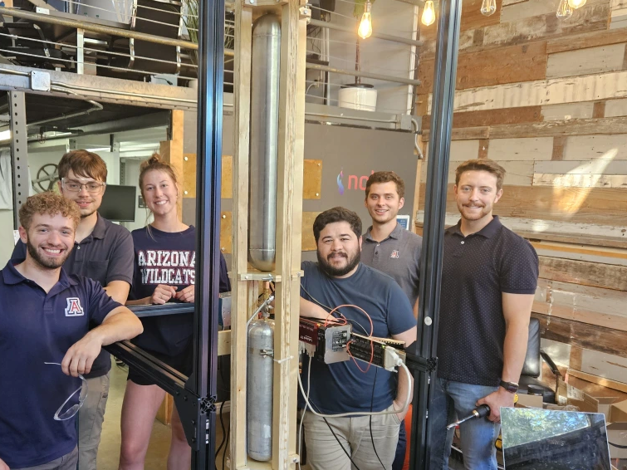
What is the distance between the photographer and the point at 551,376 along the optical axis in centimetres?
430

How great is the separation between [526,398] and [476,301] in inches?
35.1

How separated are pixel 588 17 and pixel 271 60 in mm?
3447

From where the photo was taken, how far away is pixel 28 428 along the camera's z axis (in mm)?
1646

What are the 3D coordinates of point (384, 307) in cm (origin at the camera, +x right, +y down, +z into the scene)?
(27, 28, 222)

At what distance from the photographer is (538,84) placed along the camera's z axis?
14.1 ft

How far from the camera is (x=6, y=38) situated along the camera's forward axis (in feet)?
15.7

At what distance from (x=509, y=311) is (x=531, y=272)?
18 centimetres

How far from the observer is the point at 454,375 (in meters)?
2.59

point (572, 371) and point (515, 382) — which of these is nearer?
point (515, 382)

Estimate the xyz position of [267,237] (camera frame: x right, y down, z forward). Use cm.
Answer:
(-11, 1, 140)

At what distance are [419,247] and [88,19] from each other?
8.17 feet

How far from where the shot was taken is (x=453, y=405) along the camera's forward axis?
8.83 feet

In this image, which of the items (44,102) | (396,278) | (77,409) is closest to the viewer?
(77,409)

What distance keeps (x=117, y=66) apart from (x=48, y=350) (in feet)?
10.7

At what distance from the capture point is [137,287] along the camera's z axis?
2473mm

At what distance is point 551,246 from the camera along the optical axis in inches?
166

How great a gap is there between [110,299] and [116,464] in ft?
6.38

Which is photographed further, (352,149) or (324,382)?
(352,149)

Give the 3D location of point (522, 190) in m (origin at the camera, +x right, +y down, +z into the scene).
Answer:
(1.50, -0.31, 4.38)

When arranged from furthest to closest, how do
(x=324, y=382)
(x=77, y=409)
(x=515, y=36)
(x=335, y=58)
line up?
(x=335, y=58) → (x=515, y=36) → (x=324, y=382) → (x=77, y=409)

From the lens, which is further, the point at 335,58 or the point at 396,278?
the point at 335,58

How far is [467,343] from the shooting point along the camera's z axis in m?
2.56
